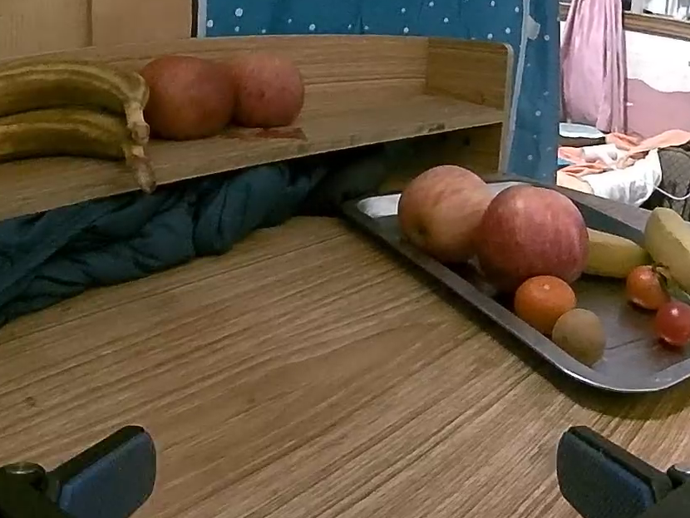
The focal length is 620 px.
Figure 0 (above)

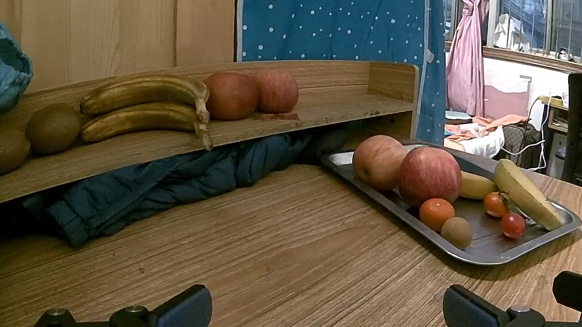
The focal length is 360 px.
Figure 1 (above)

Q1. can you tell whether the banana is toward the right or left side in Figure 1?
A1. Left.

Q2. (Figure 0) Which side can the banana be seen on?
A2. Left.

